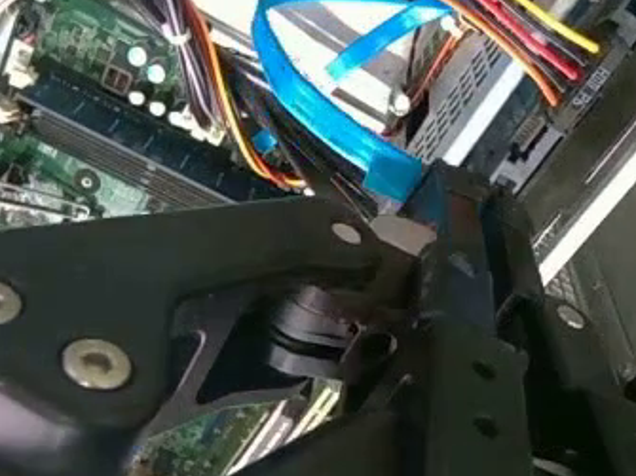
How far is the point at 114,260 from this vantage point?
0.087 meters

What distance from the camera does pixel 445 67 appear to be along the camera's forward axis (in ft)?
0.820

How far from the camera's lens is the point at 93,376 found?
0.234ft

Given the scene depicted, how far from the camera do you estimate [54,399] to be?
6.8 centimetres

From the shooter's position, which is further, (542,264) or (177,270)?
(542,264)

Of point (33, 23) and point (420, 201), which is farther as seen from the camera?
point (33, 23)

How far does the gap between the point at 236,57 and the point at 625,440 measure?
22.1cm

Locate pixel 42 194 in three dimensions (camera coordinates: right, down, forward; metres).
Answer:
(-0.124, -0.020, 0.362)

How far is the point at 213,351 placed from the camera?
0.099 m

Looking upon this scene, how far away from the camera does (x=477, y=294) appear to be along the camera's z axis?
0.111 meters

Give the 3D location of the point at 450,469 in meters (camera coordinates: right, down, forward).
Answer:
(0.013, 0.022, 0.071)

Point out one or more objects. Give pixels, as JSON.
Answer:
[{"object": "blue cable", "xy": [302, 99]}]

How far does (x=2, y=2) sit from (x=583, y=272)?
0.255 m

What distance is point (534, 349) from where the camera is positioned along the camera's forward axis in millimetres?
116

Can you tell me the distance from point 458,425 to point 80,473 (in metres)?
0.037

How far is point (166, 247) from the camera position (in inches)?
3.63

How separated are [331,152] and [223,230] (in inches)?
7.38

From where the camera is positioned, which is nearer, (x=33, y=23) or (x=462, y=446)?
(x=462, y=446)
